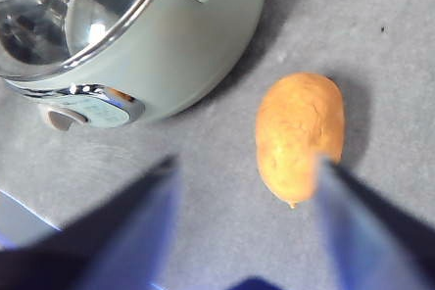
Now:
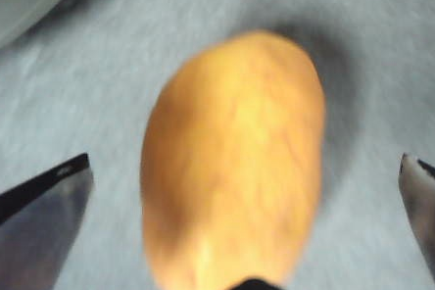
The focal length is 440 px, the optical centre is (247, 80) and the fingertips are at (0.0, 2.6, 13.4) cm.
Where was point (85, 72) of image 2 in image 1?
[236, 113]
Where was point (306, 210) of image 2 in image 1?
[324, 135]
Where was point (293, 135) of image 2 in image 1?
[316, 104]
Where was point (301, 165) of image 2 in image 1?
[320, 114]
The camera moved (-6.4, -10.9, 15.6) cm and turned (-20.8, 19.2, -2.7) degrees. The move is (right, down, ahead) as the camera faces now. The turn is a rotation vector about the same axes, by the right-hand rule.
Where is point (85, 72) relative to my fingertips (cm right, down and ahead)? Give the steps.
In image 1: (236, 113)
Lens distortion: small
Corrected for the turn = (236, 113) rotated by (20.8, -19.2, 2.7) degrees = (78, -60)
Parallax in y = -60 - 72 = -132 px
Pixels from centre = -60 - 80 = -140 px
Depth = (focal length * move down - pixels from centre * move ahead) / parallax = (440 * (-10.9) - (-140) * 15.6) / (-132) = (-4796 - (-2184)) / (-132) = -2612 / (-132) = 19.8 cm
Right of the camera = (x - centre x) * depth / focal length = (85 - 247) * 19.8 / 440 = -7.3 cm
Down from the camera = (y - centre y) * depth / focal length = (72 - 80) * 19.8 / 440 = -0.4 cm
Offset = (right, down, depth) - fingertips = (-7.3, -0.4, 19.8) - (0.0, 2.6, 13.4) = (-7.3, -3.0, 6.4) cm
Between the fingers? no
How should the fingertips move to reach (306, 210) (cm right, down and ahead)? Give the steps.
In image 1: (324, 135)
Lens distortion: small
Corrected for the turn = (324, 135) rotated by (20.8, -19.2, 2.7) degrees = (175, -28)
Parallax in y = -28 - 210 = -238 px
Pixels from centre = -28 - 80 = -108 px
Depth = (focal length * move down - pixels from centre * move ahead) / parallax = (440 * (-10.9) - (-108) * 15.6) / (-238) = (-4796 - (-1684.8)) / (-238) = -3111.2 / (-238) = 13.1 cm
Right of the camera = (x - centre x) * depth / focal length = (306 - 247) * 13.1 / 440 = 1.8 cm
Down from the camera = (y - centre y) * depth / focal length = (210 - 80) * 13.1 / 440 = 3.9 cm
Offset = (right, down, depth) - fingertips = (1.8, 3.9, 13.1) - (0.0, 2.6, 13.4) = (1.8, 1.3, -0.3) cm
Between the fingers? maybe
